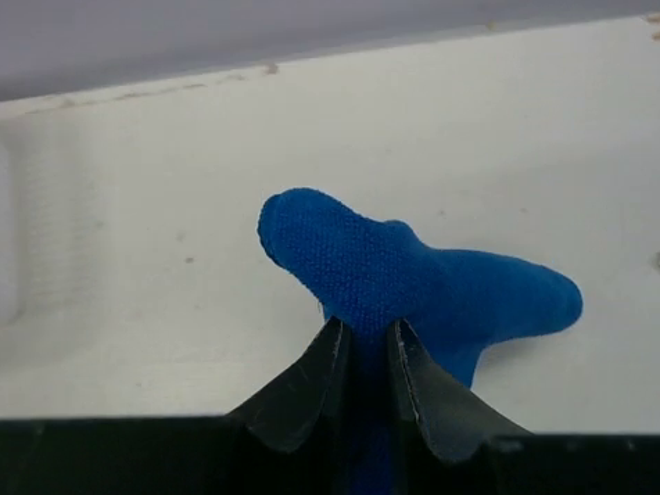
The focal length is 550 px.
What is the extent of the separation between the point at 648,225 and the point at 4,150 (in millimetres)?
642

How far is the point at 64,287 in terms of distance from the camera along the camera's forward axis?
22.06 inches

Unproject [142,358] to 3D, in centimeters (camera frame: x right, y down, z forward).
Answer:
(-17.6, 10.4, 52.4)

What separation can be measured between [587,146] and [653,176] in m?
0.07

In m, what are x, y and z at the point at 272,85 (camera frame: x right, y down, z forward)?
(-0.059, -0.169, 0.579)

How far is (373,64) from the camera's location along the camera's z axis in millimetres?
564

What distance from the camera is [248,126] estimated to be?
0.57m

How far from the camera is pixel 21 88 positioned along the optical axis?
633 millimetres

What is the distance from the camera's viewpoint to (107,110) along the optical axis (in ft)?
2.00

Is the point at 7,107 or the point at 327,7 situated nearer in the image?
the point at 327,7

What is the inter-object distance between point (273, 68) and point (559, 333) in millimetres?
389

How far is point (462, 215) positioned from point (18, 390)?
1.489 ft

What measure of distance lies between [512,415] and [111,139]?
48.6cm

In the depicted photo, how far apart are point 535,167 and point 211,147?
0.32 m

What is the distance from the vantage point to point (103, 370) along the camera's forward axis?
1.733 ft

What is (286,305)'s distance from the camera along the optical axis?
511 mm

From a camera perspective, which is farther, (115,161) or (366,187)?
(115,161)

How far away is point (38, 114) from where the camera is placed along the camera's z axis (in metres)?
0.62

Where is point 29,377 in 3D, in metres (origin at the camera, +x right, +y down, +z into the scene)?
(-0.287, 0.125, 0.541)

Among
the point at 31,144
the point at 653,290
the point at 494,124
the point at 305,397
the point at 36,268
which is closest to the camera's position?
the point at 305,397

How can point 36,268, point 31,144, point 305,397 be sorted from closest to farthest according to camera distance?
point 305,397
point 36,268
point 31,144

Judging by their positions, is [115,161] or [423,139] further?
[115,161]

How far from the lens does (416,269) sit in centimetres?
14.4
